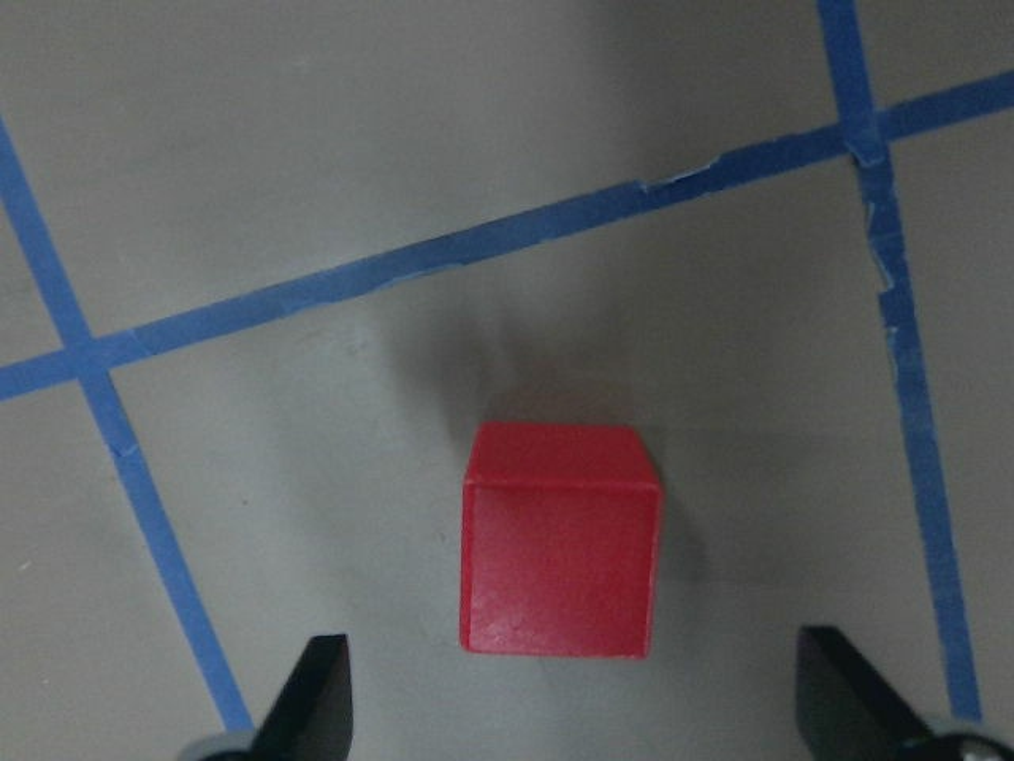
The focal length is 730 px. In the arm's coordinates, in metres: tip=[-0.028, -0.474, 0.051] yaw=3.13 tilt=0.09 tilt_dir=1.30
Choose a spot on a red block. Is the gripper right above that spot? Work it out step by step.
Red block: pixel (560, 539)
Going straight down, the gripper lands at: (563, 589)
Offset right in the picture ≈ -0.001 m
Offset up in the picture ≈ 0.013 m
Picture right, in the arm's axes = (cos(yaw), sin(yaw)) = (cos(3.13), sin(3.13)) = (-1.000, 0.012)
Picture up, in the arm's axes = (-sin(yaw), cos(yaw)) = (-0.012, -1.000)
Move = offset right * picture right + offset up * picture up = -0.001 * (-1.000, 0.012) + 0.013 * (-0.012, -1.000) = (0.001, -0.013) m
New position = tip + move = (-0.028, -0.474) + (0.001, -0.013) = (-0.027, -0.487) m
Length of the move = sqrt(0.001^2 + (-0.013)^2) = 0.013 m
Lined up (within 0.02 m)? 0.013 < 0.02, so yes
